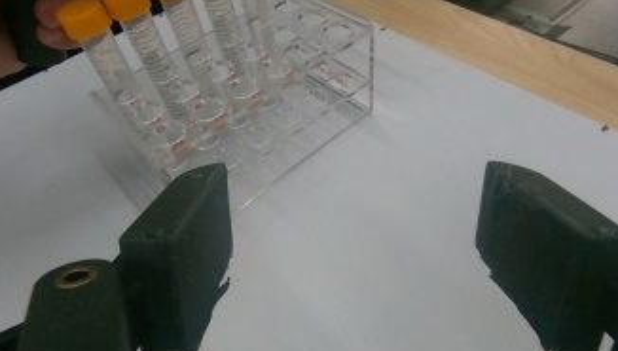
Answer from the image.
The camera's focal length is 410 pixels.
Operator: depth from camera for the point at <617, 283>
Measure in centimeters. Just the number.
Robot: 6.9
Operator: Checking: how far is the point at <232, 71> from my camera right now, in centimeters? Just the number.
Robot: 24.5
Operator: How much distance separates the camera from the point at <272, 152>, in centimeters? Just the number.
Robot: 28.4
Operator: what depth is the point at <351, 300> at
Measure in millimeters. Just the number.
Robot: 217
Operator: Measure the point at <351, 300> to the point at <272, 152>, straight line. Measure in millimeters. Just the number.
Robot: 116
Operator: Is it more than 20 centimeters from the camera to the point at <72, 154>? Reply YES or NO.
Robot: YES
